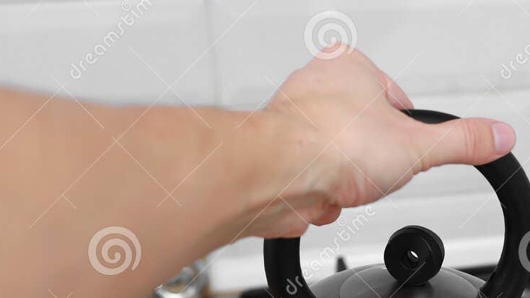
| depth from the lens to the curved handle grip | 90 centimeters |
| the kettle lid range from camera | 89 centimeters |
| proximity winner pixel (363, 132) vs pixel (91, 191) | pixel (91, 191) |
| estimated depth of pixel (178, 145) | 80 centimeters |
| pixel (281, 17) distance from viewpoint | 122 centimeters |
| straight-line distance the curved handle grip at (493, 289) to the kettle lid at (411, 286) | 5 centimeters |
